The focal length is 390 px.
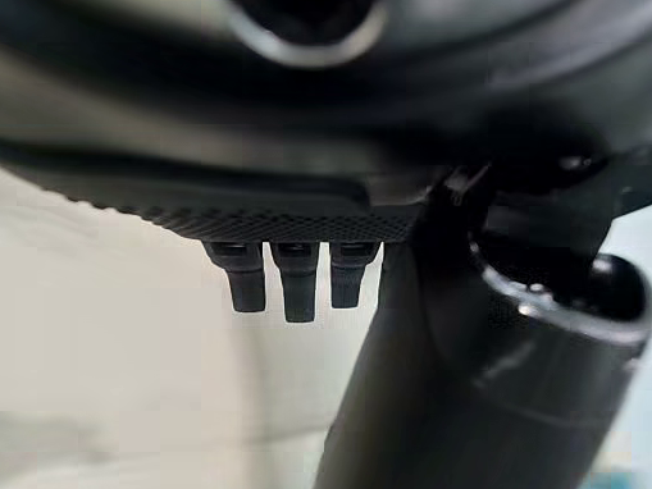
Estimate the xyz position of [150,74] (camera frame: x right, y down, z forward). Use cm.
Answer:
(-2.2, -2.1, 5.3)

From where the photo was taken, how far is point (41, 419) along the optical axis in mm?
277

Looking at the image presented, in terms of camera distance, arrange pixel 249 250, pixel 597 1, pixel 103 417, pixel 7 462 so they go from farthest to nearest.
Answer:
pixel 103 417, pixel 7 462, pixel 249 250, pixel 597 1

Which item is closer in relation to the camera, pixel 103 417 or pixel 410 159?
pixel 410 159

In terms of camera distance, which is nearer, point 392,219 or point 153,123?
point 153,123

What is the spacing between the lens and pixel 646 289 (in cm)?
7.1

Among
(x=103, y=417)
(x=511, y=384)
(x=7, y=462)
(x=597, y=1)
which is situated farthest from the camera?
(x=103, y=417)

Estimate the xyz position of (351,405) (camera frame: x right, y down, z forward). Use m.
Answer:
(0.006, 0.039, 0.089)

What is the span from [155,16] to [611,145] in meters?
0.07

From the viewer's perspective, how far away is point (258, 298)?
155 mm

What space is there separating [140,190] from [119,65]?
2.2 cm

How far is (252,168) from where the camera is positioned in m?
0.06

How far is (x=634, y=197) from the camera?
0.07 meters

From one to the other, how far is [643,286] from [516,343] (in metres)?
0.03

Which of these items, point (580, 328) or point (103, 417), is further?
point (103, 417)

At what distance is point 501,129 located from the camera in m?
0.06

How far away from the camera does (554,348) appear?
62mm

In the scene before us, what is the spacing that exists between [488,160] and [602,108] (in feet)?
0.05

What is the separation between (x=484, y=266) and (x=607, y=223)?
2.3cm

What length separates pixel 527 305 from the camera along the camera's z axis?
0.211 ft

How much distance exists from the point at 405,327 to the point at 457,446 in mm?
24

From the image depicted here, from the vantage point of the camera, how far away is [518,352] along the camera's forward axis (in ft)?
0.21

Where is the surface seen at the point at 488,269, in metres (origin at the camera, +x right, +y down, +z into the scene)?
(0.029, 0.005, 0.069)
